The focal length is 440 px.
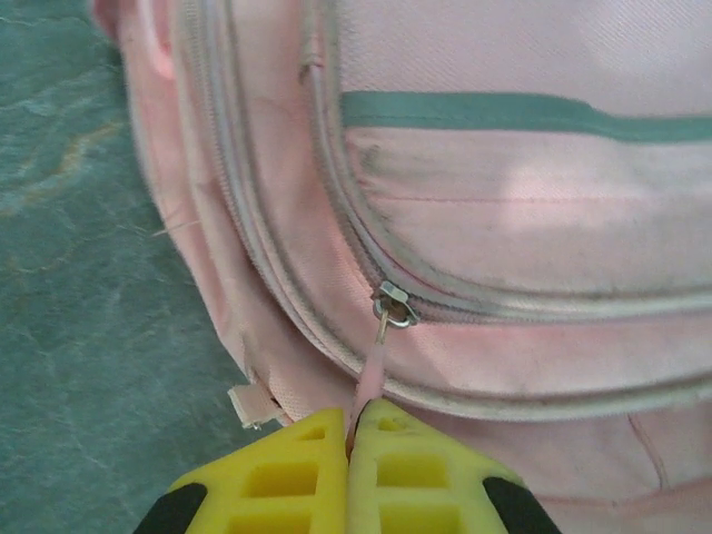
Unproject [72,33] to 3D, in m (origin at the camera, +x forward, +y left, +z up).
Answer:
(0.199, 0.128, 0.108)

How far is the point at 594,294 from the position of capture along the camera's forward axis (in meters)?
0.130

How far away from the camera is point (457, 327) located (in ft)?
0.421

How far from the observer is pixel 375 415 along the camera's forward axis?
0.085m

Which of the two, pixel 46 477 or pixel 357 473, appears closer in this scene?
pixel 357 473

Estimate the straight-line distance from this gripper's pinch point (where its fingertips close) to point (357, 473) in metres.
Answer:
0.029

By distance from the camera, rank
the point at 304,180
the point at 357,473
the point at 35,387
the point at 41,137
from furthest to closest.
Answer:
the point at 41,137 > the point at 35,387 > the point at 304,180 > the point at 357,473

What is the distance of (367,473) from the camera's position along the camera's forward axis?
0.065 m

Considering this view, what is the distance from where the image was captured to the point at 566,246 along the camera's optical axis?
13.3 cm

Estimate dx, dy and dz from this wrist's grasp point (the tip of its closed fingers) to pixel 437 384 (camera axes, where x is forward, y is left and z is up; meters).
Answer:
(0.034, -0.024, 0.001)

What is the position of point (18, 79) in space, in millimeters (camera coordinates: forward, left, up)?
(185, 142, 81)

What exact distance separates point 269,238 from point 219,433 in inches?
3.31

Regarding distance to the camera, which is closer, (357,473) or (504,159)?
(357,473)

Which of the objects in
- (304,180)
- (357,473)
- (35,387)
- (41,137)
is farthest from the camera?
(41,137)

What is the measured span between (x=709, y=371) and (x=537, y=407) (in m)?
0.062

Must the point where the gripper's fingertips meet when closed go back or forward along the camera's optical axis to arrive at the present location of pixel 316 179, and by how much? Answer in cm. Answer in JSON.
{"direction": "forward", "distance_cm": 3.7}

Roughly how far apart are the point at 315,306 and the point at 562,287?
7.3 cm

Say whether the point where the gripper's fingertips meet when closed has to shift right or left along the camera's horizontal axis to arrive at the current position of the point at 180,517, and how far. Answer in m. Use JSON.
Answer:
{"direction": "left", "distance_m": 0.023}

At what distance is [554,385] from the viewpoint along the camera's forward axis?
0.435 ft

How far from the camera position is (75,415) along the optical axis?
152 mm

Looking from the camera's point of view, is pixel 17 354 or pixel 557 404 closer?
pixel 557 404

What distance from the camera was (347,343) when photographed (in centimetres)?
12.6

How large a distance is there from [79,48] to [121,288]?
0.117 m

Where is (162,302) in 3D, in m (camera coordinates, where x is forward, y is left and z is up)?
(0.173, 0.075, -0.013)

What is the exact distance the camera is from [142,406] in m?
0.159

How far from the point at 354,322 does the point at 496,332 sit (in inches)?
1.68

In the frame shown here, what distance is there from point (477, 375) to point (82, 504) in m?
0.137
